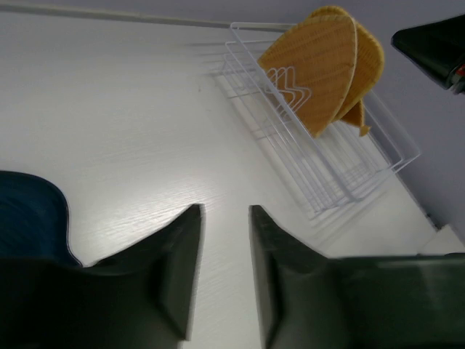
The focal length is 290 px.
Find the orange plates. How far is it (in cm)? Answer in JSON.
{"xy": [327, 65], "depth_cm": 54.9}
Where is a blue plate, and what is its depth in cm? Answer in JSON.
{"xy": [28, 218], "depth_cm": 32.0}
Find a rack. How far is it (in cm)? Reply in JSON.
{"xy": [319, 167], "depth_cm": 62.0}
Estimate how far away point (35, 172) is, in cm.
35.9
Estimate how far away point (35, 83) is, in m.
0.416
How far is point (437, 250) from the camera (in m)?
0.662
